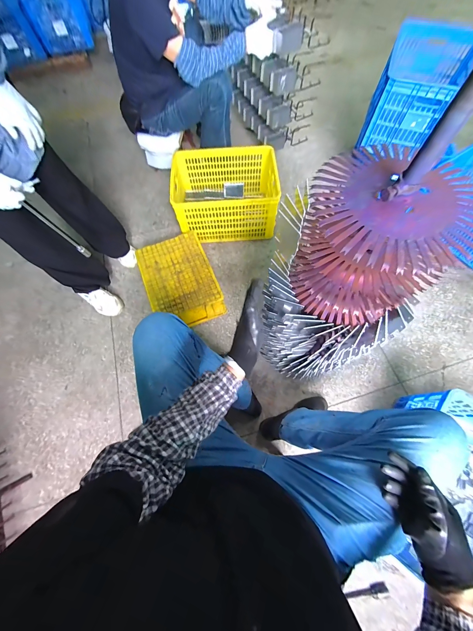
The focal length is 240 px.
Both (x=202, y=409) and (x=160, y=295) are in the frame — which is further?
(x=160, y=295)

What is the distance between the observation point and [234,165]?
1.118 metres

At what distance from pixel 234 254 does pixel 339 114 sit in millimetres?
872

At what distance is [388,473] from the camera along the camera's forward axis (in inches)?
17.17

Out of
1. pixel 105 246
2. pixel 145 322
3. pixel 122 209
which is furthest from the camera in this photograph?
pixel 122 209

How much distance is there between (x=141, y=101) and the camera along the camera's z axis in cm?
96.1

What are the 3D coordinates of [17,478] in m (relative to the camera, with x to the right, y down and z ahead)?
(-0.697, 0.519, 0.763)

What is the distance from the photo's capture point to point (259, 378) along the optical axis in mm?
950

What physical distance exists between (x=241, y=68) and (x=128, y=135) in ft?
2.295

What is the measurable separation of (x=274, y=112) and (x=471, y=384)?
53.47 inches

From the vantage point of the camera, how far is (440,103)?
2.594 ft

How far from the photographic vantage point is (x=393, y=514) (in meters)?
0.433

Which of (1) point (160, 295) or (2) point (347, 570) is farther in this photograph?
(1) point (160, 295)

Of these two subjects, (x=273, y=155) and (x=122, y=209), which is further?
(x=122, y=209)

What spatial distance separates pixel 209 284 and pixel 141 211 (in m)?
0.600

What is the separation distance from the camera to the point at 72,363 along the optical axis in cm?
95.2

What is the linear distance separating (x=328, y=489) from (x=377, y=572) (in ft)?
1.710

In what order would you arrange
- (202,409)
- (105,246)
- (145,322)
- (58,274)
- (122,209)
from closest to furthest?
(202,409), (145,322), (58,274), (105,246), (122,209)

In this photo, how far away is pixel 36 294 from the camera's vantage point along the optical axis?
40.63 inches

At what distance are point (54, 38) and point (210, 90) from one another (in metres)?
1.160

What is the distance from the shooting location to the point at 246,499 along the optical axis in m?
0.397

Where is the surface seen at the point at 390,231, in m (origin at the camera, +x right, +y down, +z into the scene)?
(0.206, -0.112, 0.321)

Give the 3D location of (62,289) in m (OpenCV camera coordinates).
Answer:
(-0.778, -0.118, 1.073)
